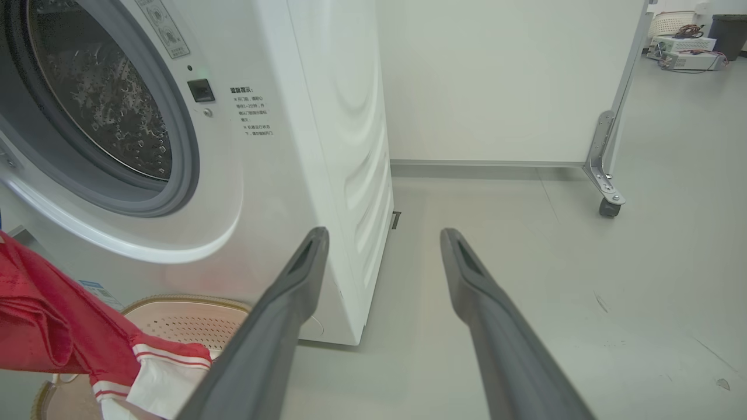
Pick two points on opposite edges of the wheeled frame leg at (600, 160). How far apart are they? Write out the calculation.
True span ≈ 25.3 cm
Endpoints: (597, 124), (607, 216)
Span in pixels = sqrt((607 - 597)^2 + (216 - 124)^2) = 93 px
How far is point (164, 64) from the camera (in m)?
0.265
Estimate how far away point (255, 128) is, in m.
0.266
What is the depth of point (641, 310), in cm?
51.7
